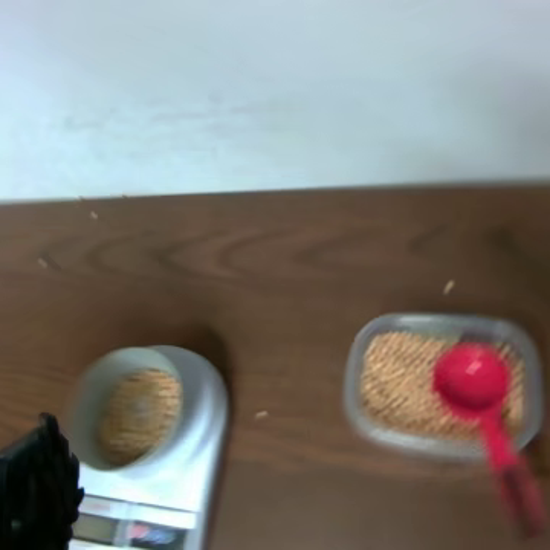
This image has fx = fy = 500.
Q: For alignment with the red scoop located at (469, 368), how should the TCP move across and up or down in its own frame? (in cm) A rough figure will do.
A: 15 cm right and 19 cm down
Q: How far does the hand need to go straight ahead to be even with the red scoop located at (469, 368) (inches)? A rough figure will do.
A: 12 in
